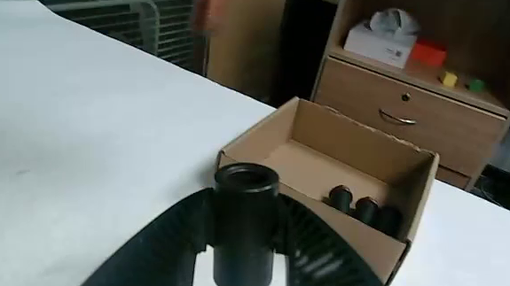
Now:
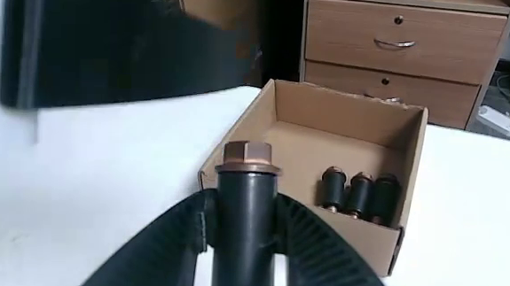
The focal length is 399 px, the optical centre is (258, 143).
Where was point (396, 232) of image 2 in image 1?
[402, 244]
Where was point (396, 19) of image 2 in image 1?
[404, 95]
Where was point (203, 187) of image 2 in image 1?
[220, 167]
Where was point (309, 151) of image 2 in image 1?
[317, 171]
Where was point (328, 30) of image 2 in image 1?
[338, 91]
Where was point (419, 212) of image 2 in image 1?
[417, 248]
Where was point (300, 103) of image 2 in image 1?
[319, 125]
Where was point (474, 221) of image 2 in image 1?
[467, 268]
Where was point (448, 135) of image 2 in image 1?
[449, 190]
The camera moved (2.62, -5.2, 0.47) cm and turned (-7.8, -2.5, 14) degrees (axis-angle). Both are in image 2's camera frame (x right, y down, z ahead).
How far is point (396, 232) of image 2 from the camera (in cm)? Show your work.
Match in image 1: (402, 244)
Lens distortion: small
With the camera's turn undone = (402, 244) rotated by (7.8, 2.5, -14) degrees = (433, 150)
Disparity in y = 150 - 232 = -82 px
Pixels from centre = 150 - 143 = 7 px
Depth = (focal length * move down - pixels from centre * move ahead) / disparity = (399 * (-5.2) - 7 * 0.47) / (-82) = (-2074.8 - 3.29) / (-82) = -2078.09 / (-82) = 25.3 cm
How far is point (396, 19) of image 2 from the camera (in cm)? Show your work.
Match in image 1: (404, 95)
Lens distortion: small
With the camera's turn undone = (404, 95) rotated by (7.8, 2.5, -14) degrees = (405, 0)
Disparity in y = 0 - 19 = -19 px
Pixels from centre = 0 - 143 = -143 px
Depth = (focal length * move down - pixels from centre * move ahead) / disparity = (399 * (-5.2) - (-143) * 0.47) / (-19) = (-2074.8 - (-67.21)) / (-19) = -2007.59 / (-19) = 105.7 cm
